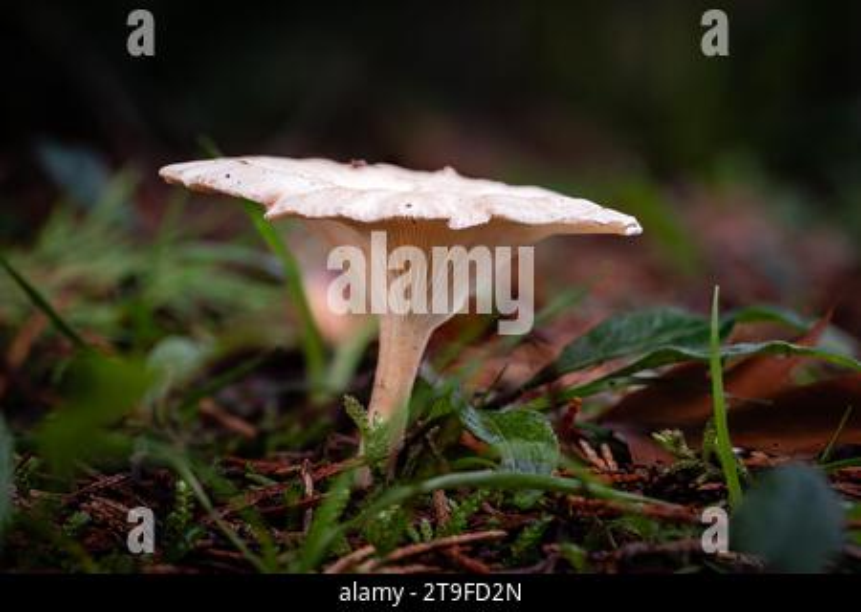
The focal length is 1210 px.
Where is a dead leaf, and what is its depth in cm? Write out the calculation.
Location: (697, 398)
Edge pixels: (618, 433), (827, 326)
Span in pixels = √((827 − 618)² + (433 − 326)²) = 235 px
Physical span ≈ 3.6 cm
Depth = focal length × physical span / span in pixels = 1210 × 3.6 / 235 = 18.5 cm
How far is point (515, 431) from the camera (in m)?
0.162
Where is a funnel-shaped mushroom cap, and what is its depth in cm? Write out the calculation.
Location: (393, 196)
Edge pixels: (159, 173), (634, 218)
Span in pixels = √((634 − 159)² + (218 − 173)²) = 477 px
Physical span ≈ 6.1 cm
Depth = focal length × physical span / span in pixels = 1210 × 6.1 / 477 = 15.5 cm
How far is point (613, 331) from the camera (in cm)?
19.4
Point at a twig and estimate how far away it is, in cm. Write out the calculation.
Location: (433, 547)
Edge pixels: (362, 567), (506, 532)
Span in pixels = √((506 − 362)² + (567 − 532)²) = 148 px
Physical span ≈ 1.8 cm
Depth = focal length × physical span / span in pixels = 1210 × 1.8 / 148 = 14.7 cm
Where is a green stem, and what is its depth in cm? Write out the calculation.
Location: (722, 410)
Edge pixels: (714, 287), (733, 507)
Span in pixels = √((733 − 714)² + (507 − 287)²) = 221 px
Physical span ≈ 2.8 cm
Depth = focal length × physical span / span in pixels = 1210 × 2.8 / 221 = 15.3 cm
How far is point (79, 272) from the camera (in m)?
0.273
